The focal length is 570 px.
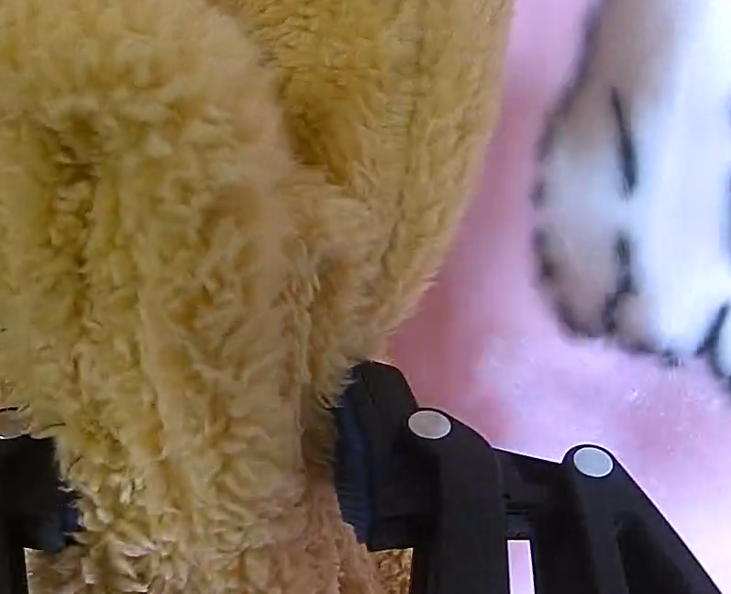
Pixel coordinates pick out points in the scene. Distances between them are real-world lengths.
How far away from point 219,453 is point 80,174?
0.04 m

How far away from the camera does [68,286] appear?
7.0 centimetres

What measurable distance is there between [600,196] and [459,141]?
0.218 feet

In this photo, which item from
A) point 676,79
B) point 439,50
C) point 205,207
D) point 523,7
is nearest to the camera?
point 205,207

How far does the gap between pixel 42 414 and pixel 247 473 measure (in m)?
0.03

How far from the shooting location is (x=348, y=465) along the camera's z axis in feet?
0.29

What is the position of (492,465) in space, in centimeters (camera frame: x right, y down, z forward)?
(2.0, 2.5, 8.0)

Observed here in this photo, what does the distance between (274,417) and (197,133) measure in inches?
1.62

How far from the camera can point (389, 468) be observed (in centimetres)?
8.3

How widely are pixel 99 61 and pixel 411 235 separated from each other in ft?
0.21

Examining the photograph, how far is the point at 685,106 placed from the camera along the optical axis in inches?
5.30

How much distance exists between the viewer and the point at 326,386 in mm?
98

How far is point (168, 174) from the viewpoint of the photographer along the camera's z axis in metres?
0.07

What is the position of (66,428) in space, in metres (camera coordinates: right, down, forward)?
(-0.042, 0.021, 0.073)

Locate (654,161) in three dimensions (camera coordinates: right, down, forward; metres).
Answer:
(0.082, -0.032, 0.140)

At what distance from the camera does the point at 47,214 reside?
0.07m

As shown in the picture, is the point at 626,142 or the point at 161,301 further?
the point at 626,142

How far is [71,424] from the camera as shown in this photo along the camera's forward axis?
2.88 inches

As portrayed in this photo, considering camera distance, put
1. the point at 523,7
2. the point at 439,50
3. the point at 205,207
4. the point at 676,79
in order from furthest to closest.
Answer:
the point at 523,7, the point at 676,79, the point at 439,50, the point at 205,207

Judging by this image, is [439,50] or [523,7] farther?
[523,7]

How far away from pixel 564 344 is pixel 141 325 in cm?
11.8

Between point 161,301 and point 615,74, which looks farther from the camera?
point 615,74

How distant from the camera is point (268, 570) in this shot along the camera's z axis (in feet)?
0.27
